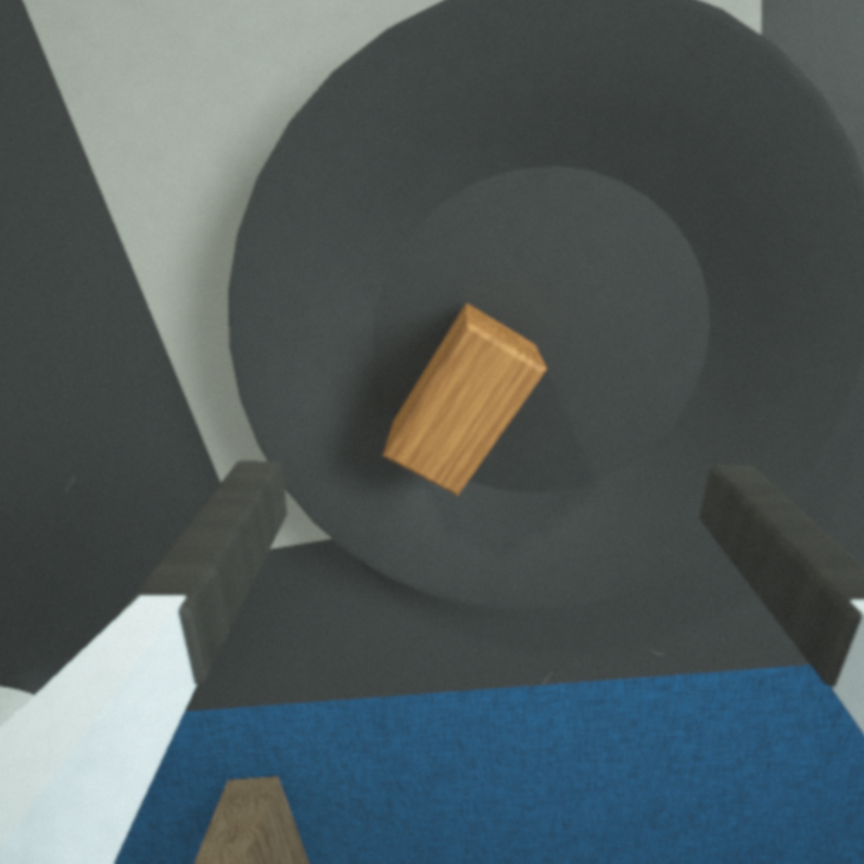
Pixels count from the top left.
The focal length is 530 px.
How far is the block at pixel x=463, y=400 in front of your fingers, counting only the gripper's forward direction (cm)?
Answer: Close to 5.8 cm.
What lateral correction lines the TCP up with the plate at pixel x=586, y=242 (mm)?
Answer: Should be 36 mm to the right.
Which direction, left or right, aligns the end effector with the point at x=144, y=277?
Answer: Left, that's it.
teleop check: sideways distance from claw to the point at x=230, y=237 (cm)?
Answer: 8.4 cm to the left, roughly.
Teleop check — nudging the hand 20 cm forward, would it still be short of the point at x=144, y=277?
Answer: no
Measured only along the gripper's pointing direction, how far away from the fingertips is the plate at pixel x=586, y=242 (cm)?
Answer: Looks like 8.9 cm.
